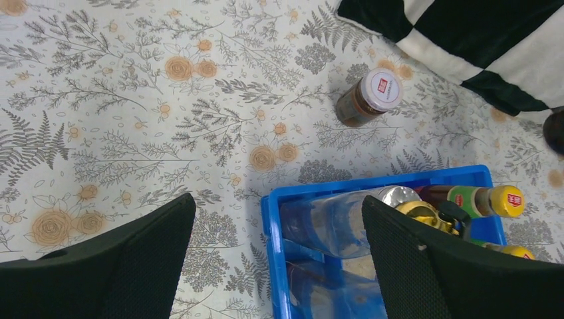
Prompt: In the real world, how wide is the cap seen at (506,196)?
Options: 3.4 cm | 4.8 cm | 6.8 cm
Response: 3.4 cm

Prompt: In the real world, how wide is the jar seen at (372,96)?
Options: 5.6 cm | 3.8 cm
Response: 5.6 cm

